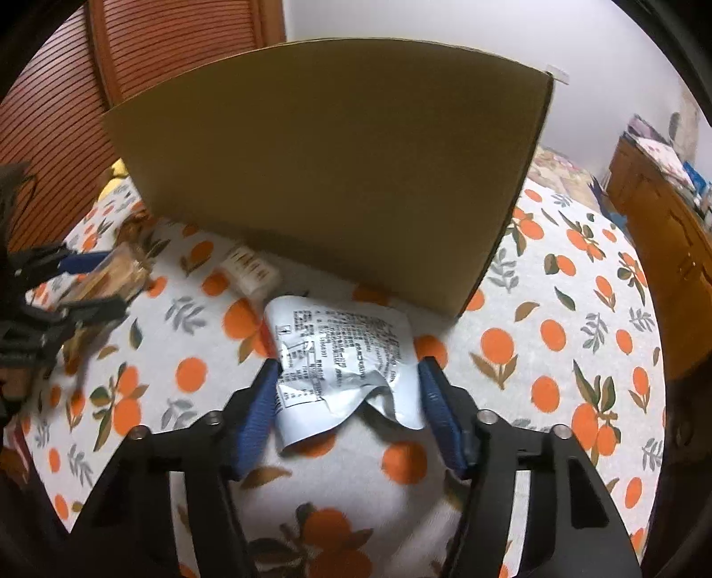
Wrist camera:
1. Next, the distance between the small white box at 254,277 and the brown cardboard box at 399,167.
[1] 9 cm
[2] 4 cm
1
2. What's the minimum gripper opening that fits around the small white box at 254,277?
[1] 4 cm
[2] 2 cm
2
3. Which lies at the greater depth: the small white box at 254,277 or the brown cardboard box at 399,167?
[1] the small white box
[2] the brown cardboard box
1
